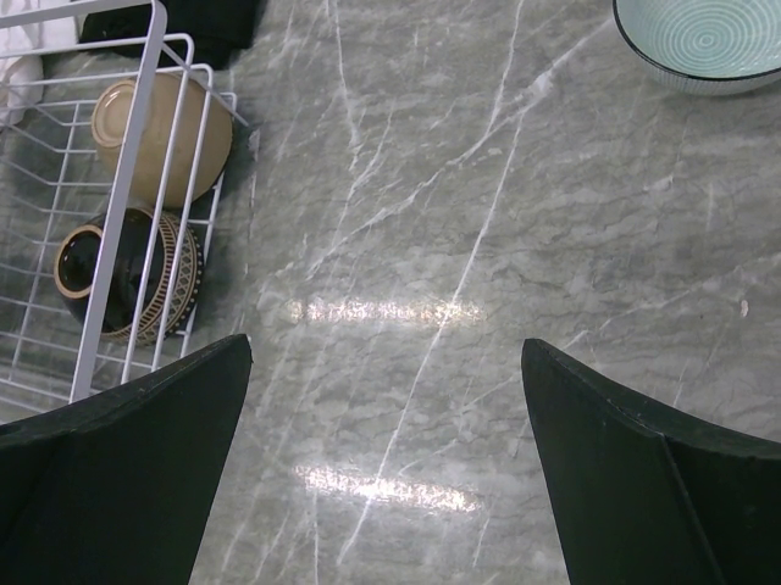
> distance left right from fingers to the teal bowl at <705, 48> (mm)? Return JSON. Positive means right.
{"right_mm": 183}
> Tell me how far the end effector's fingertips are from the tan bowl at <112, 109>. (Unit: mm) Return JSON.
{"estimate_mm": 330}
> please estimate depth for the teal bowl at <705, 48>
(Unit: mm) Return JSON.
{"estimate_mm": 277}
